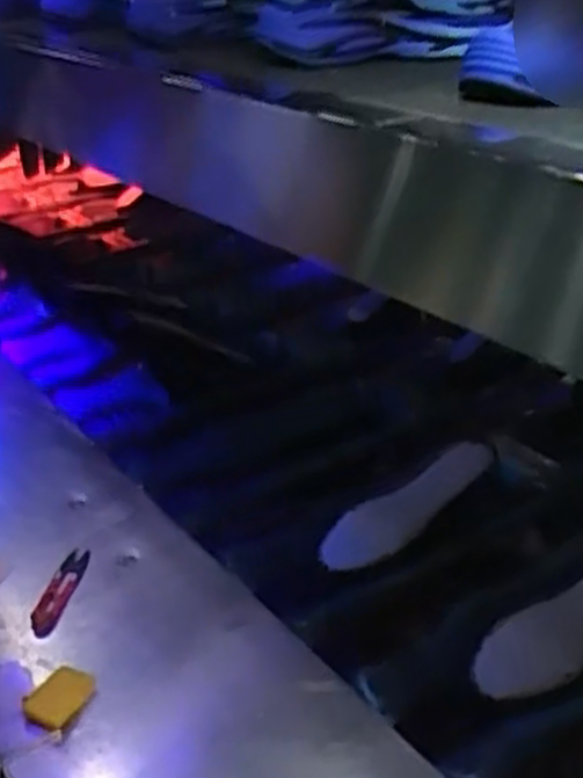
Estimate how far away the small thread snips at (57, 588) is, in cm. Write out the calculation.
Opposite edges: (88, 549), (37, 638)
Real size: about 8.8 cm
Apparent size = sqrt((88 - 37)^2 + (638 - 549)^2) = 103 px
Focal length: about 920 px
Distance = focal length * real size / apparent size = 920 * 8.8 / 103 = 78.6 cm
